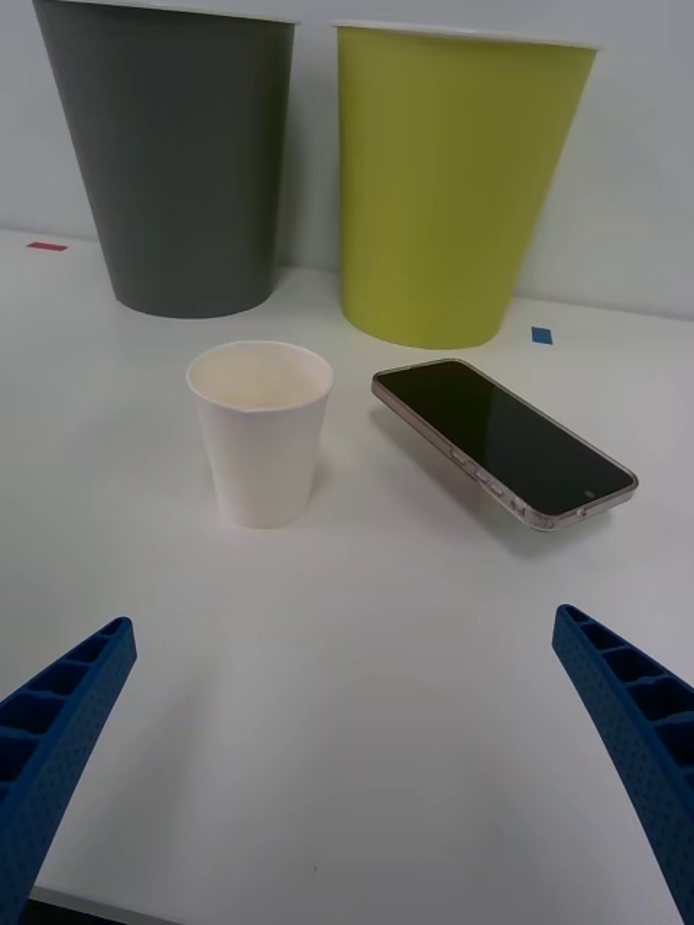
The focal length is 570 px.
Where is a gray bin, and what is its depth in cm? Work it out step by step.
Pixel: (180, 149)
Edges: (141, 309), (164, 9)
Size in the image = √((164 - 141)² + (309 - 9)²) = 301 px
Real size ≈ 22.9 cm
Distance = focal length × real size / size in the image = 570 × 22.9 / 301 = 43.4 cm
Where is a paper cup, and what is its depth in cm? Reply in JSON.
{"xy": [260, 422], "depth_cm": 25.7}
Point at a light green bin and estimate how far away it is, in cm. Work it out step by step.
Pixel: (447, 168)
Edges: (439, 347), (467, 31)
Size in the image = √((467 - 439)² + (347 - 31)²) = 317 px
Real size ≈ 23.0 cm
Distance = focal length × real size / size in the image = 570 × 23.0 / 317 = 41.4 cm
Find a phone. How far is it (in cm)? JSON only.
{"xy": [534, 467], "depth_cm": 31.1}
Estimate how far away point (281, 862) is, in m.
0.18
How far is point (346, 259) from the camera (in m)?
0.52
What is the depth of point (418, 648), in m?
0.26
